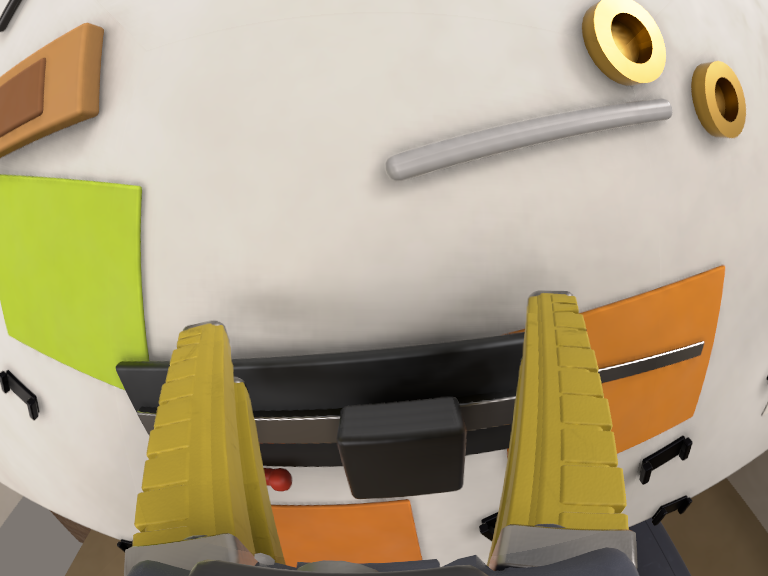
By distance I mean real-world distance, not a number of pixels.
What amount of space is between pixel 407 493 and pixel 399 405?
0.046 metres

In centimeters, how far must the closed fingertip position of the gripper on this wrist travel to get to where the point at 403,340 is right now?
3.6

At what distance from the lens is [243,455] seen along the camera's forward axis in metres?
0.106

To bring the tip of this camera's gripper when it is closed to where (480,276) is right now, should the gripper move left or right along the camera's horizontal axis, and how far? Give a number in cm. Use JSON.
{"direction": "right", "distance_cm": 4.9}

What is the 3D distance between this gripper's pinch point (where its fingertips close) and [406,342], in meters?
0.037

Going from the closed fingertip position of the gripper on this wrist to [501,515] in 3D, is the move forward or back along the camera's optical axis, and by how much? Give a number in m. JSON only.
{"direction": "back", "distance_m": 0.066}

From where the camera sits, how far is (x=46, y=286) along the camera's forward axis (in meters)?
0.162

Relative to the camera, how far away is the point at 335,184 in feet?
0.494

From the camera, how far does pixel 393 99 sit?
13.7cm

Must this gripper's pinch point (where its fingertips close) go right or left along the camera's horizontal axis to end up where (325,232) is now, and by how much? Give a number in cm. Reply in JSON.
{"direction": "left", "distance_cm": 2.4}

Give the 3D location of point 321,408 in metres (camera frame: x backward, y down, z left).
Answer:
(-0.177, 0.064, 0.033)

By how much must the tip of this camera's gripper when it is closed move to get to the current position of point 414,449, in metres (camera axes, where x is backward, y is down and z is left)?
(0.007, 0.042, -0.016)

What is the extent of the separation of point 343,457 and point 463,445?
0.052 m

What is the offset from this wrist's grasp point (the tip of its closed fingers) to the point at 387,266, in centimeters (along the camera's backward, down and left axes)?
(-2.0, -3.7, -0.4)

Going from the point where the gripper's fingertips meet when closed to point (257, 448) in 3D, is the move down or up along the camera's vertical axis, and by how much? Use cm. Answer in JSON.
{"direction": "down", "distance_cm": 3.4}

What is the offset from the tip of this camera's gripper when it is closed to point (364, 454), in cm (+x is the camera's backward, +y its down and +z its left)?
(0.6, 4.5, 0.6)

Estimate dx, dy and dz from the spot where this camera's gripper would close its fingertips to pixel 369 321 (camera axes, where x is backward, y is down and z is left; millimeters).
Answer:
(-29, -10, 5)

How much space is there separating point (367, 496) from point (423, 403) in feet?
0.181

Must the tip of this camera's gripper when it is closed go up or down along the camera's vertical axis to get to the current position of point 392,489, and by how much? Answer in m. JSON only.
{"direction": "down", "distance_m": 0.069}

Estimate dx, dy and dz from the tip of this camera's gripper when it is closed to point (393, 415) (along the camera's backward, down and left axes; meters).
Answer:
(-0.004, 0.030, -0.007)
